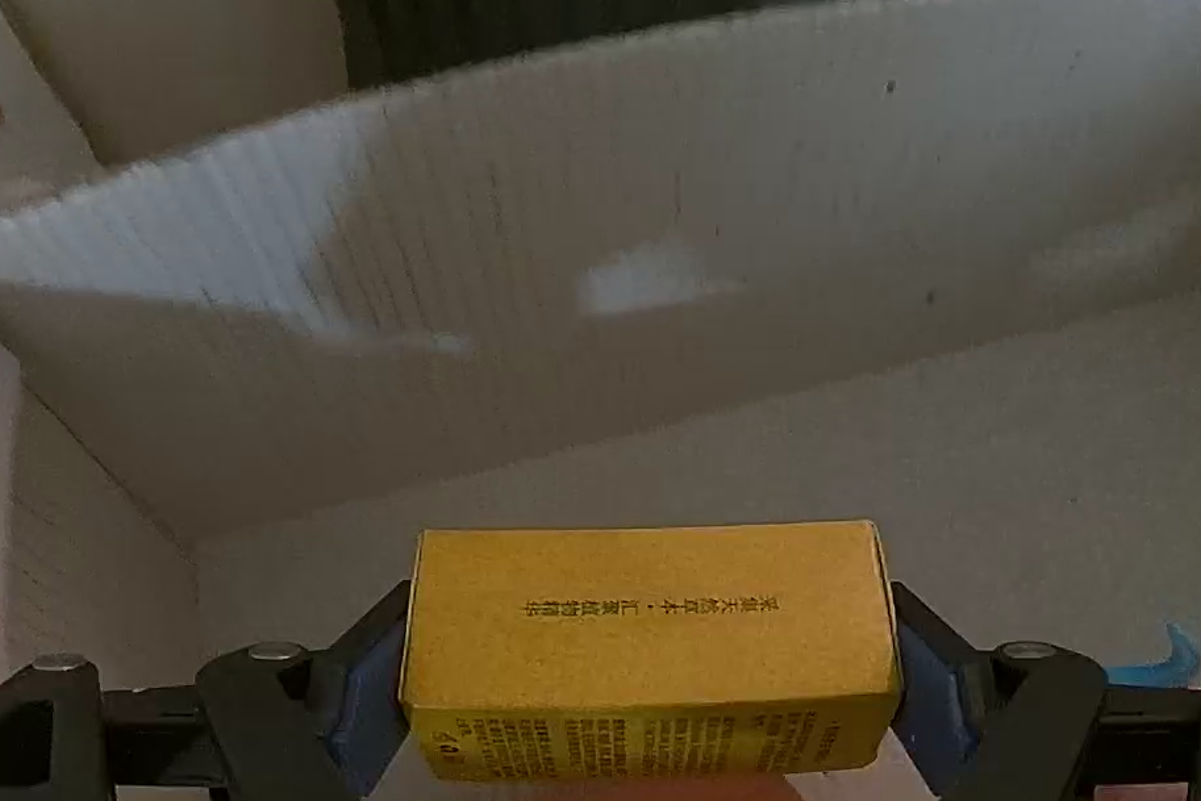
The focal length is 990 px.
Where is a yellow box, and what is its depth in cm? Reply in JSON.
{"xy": [592, 649], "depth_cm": 12.1}
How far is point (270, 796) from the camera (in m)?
0.069
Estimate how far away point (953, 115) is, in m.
0.161
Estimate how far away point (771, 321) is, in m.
0.200
